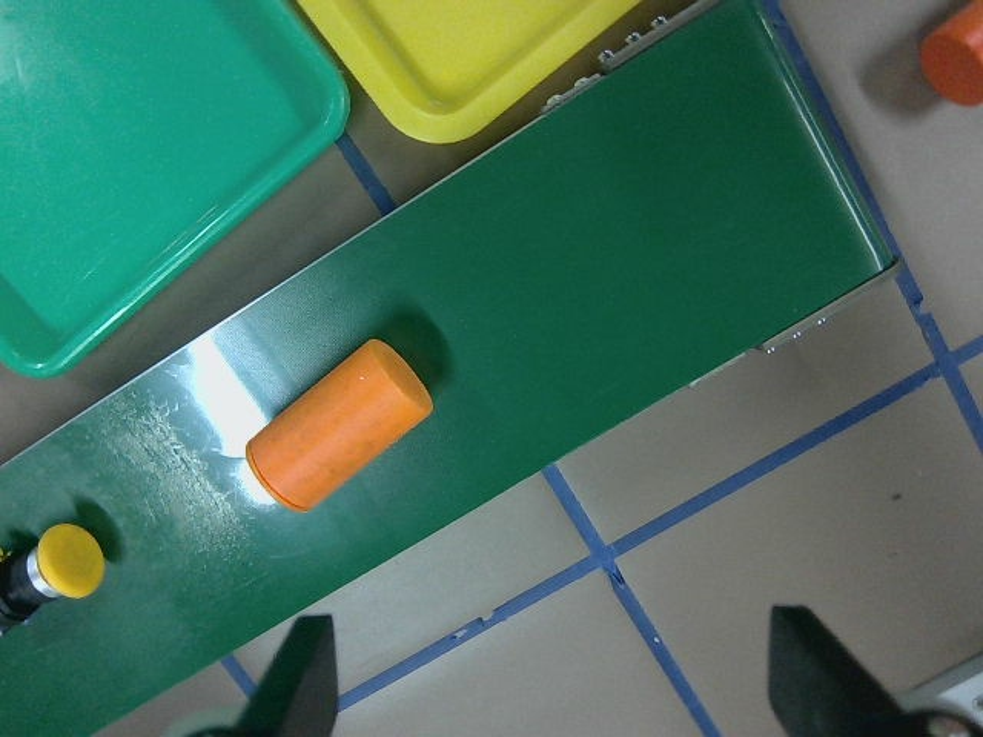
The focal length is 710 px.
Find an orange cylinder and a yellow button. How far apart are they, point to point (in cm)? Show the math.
Orange cylinder: at (370, 399), depth ≈ 33.8 cm
Yellow button: at (69, 553), depth ≈ 36.4 cm
Offset in the image plane ≈ 17.8 cm
Depth offset = 36.4 - 33.8 = 2.6 cm
Straight-line distance = sqrt(offset in the image plane^2 + depth offset^2) = sqrt(17.8^2 + 2.6^2) = 18.0 cm
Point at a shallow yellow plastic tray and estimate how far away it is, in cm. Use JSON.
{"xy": [441, 65], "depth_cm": 39.3}
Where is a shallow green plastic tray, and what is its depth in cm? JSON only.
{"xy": [155, 118], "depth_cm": 39.9}
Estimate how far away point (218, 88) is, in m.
0.395
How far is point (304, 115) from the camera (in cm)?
39.7
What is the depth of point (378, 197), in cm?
41.0
